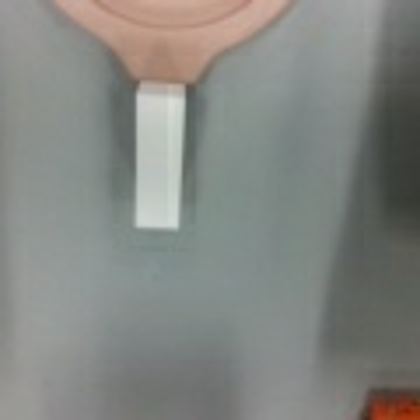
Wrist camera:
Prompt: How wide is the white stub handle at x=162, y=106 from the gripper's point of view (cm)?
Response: 1.7

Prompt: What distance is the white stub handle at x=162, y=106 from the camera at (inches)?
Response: 8.3

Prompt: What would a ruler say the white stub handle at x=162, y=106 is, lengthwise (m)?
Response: 0.060

